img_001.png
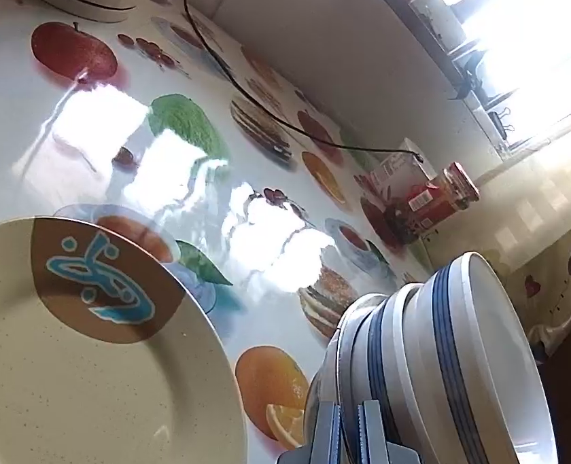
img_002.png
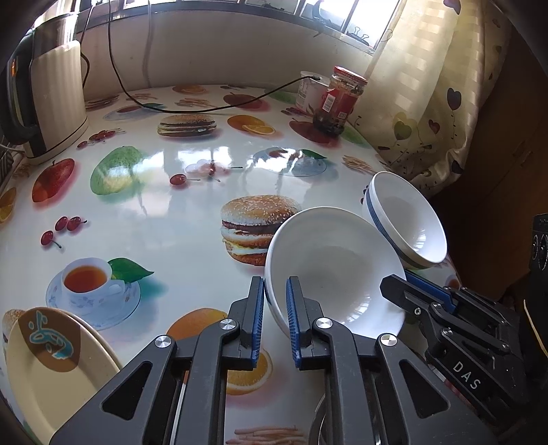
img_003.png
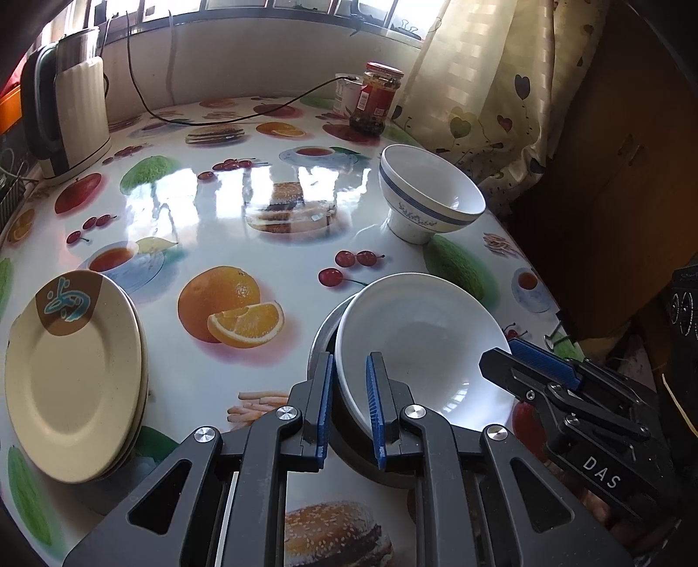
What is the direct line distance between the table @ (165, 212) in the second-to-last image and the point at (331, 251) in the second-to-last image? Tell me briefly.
The distance is about 15.7 centimetres.
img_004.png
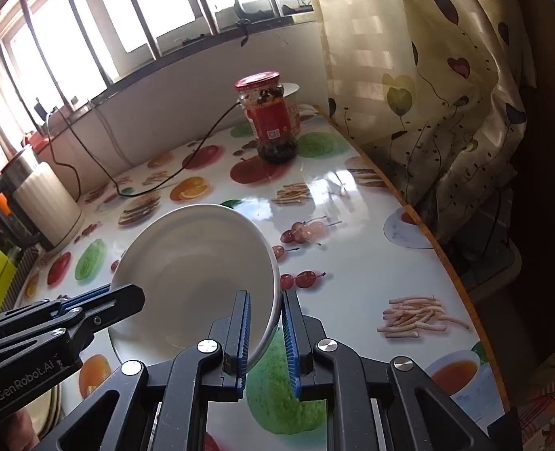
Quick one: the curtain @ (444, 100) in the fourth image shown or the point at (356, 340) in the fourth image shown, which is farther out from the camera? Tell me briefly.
The curtain @ (444, 100) in the fourth image shown is the more distant one.
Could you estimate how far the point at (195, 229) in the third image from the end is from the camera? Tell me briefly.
The depth is 18.5 centimetres.
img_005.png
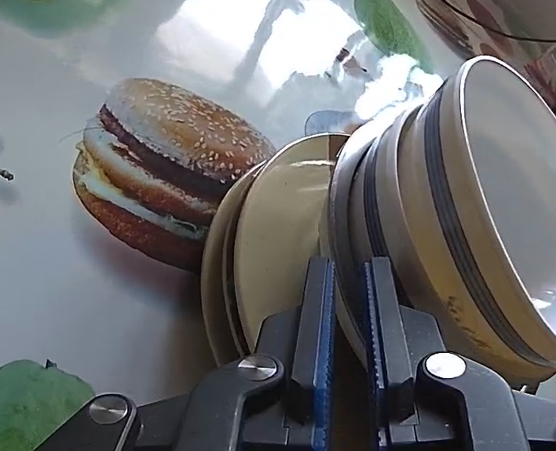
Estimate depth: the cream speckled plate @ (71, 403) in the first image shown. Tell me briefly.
It's 13.3 centimetres away.
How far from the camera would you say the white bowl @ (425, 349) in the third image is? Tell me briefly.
Close to 16.3 centimetres.
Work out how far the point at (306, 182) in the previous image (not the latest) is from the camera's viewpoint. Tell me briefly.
Maybe 33.0 centimetres.
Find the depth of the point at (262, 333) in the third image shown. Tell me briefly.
I'd say 17.8 centimetres.
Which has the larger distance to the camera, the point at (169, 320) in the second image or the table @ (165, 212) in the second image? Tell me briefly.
The table @ (165, 212) in the second image, it's more distant.
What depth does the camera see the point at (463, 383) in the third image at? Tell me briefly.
It's 15.2 centimetres away.
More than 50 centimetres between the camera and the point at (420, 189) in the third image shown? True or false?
false
